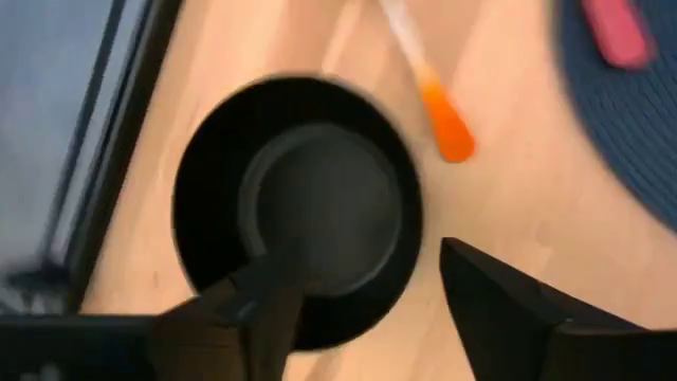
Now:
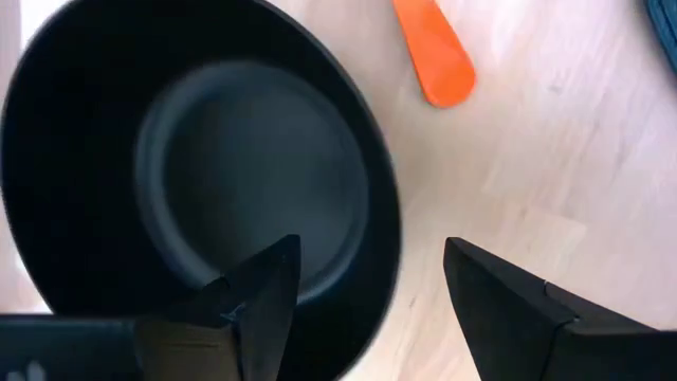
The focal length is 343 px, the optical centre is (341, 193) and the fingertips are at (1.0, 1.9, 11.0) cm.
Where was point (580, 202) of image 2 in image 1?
[547, 232]
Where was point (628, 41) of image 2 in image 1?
[572, 127]
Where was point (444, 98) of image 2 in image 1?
[453, 156]
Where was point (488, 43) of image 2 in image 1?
[483, 125]
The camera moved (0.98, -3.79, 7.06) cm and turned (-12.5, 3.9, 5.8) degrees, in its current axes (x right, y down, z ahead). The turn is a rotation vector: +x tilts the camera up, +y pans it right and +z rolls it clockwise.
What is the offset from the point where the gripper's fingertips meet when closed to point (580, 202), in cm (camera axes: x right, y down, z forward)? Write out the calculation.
Same point in image 1: (547, 232)
Lens distortion: small
Corrected for the turn = (547, 232) rotated by (12.5, -3.9, -5.8) degrees = (516, 138)
Shift in x = 516 − 580 = -64 px
Pixels from centre = 516 − 341 = 175 px
Depth = (focal length × move right − pixels from centre × move ahead) ÷ shift = (343 × 0.98 − 175 × 7.06) ÷ (-64) = (336.14 − 1235.5) ÷ (-64) = -899.36 ÷ (-64) = 14.1 cm
Right of the camera = (x − centre x) × depth ÷ focal length = (580 − 341) × 14.1 ÷ 343 = 9.8 cm
Down from the camera = (y − centre y) × depth ÷ focal length = (202 − 193) × 14.1 ÷ 343 = 0.4 cm
From the fingertips = (right, down, depth) − fingertips = (9.8, 0.4, 14.1) − (1.0, 1.9, 11.0) = (8.8, -1.5, 3.1) cm
Between the fingers? no
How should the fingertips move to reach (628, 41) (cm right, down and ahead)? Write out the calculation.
Same point in image 1: (572, 127)
Lens distortion: small
Corrected for the turn = (572, 127) rotated by (12.5, -3.9, -5.8) degrees = (543, 26)
Shift in x = 543 − 628 = -85 px
Pixels from centre = 543 − 341 = 202 px
Depth = (focal length × move right − pixels from centre × move ahead) ÷ shift = (343 × 0.98 − 202 × 7.06) ÷ (-85) = (336.14 − 1426.12) ÷ (-85) = -1089.98 ÷ (-85) = 12.8 cm
Right of the camera ≈ 10.9 cm
Down from the camera ≈ -5.7 cm
From the fingertips = (right, down, depth) − fingertips = (10.9, -5.7, 12.8) − (1.0, 1.9, 11.0) = (9.9, -7.6, 1.8) cm
Between the fingers? no
